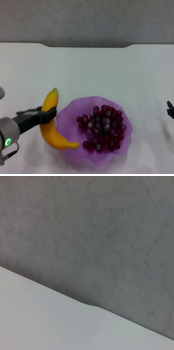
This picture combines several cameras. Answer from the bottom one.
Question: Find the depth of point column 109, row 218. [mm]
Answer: About 550 mm from the camera.

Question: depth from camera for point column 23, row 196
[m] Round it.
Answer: Roughly 0.61 m.

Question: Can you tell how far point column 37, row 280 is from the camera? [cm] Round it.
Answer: I'd say 64 cm.

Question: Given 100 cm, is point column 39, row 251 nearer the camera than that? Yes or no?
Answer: yes

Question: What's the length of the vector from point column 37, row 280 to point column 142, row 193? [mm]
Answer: I get 367 mm.

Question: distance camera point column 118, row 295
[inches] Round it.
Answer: The depth is 23 in.

